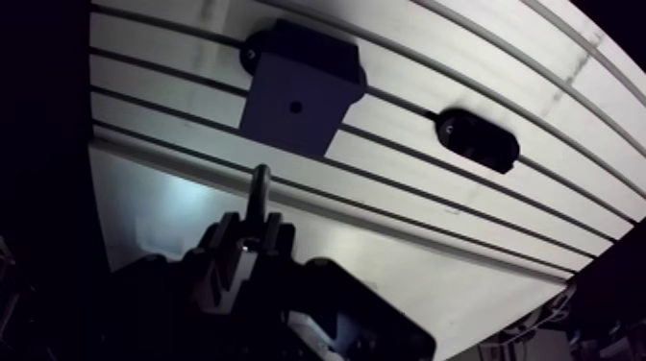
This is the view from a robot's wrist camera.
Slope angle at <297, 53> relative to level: 87°
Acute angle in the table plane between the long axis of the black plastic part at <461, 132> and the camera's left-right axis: 7°
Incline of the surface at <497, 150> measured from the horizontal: 69°
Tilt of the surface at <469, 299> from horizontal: 0°
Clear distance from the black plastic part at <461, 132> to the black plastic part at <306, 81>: 3.3 inches
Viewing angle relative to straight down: 42°
